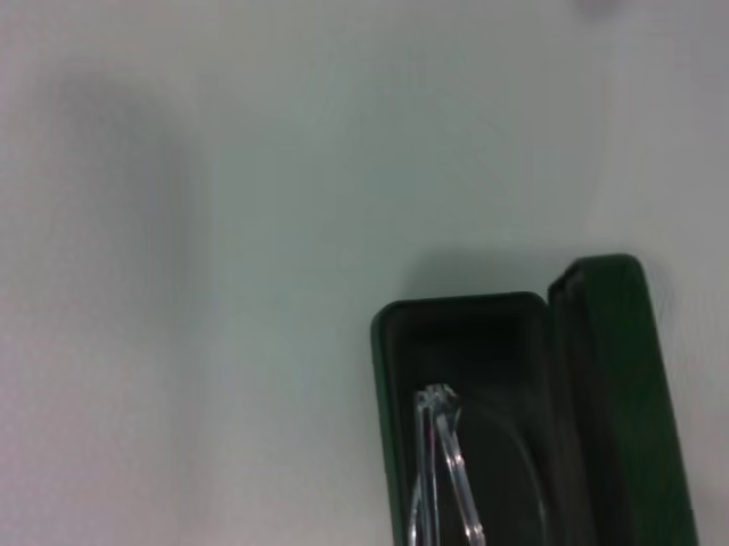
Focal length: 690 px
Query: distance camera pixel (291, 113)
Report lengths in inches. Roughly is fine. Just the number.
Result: 10
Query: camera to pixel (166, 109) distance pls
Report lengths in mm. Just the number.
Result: 253
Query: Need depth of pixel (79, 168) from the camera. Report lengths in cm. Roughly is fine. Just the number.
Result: 24
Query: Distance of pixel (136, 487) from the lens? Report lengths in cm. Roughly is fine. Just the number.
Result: 23
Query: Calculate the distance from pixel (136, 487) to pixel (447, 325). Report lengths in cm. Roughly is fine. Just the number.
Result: 12
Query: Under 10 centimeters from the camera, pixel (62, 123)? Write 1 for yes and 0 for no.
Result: 0
